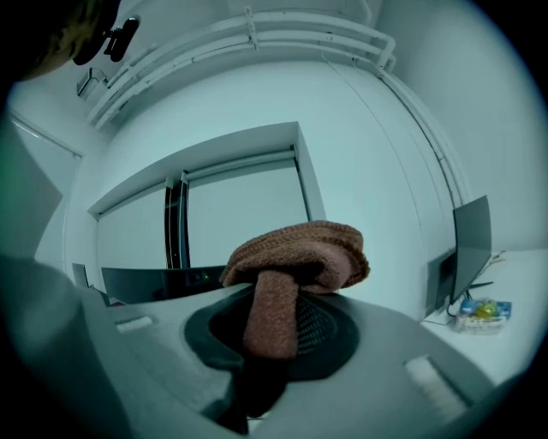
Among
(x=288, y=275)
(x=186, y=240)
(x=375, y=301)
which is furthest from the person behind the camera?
(x=186, y=240)

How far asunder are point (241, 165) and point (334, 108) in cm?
64.1

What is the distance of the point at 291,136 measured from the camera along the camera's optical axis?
63.4cm

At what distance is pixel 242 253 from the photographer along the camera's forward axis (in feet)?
0.319

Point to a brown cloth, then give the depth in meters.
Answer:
(295, 256), 0.079 meters

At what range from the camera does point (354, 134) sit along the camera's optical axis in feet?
1.722

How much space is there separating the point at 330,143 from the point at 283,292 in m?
0.631

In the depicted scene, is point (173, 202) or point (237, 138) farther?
point (173, 202)

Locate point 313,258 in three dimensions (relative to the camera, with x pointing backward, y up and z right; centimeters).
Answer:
(-7.4, -2.4, 2.4)

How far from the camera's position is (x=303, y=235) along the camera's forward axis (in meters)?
0.086

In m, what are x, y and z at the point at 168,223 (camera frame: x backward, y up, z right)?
(-0.683, -0.033, -0.672)

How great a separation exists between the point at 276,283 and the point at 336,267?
0.039 metres

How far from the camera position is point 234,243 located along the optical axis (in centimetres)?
65.8

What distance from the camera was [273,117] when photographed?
554 mm

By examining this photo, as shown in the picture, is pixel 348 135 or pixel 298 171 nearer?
pixel 348 135

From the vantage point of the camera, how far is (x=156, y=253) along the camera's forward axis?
2.047 feet

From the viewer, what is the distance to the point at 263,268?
3.45 inches

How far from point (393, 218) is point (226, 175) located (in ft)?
2.935
